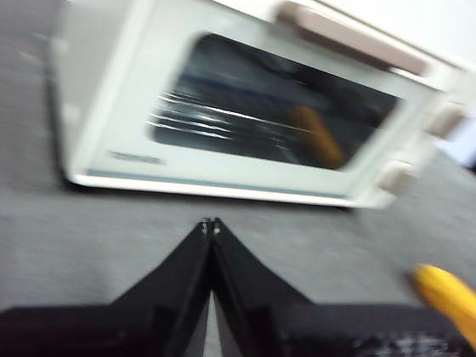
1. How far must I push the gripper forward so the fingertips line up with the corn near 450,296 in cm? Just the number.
19.8
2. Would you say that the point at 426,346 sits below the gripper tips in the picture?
yes
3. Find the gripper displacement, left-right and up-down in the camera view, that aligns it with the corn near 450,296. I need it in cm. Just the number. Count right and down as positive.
23.1, 19.0
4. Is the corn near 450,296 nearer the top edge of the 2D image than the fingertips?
no
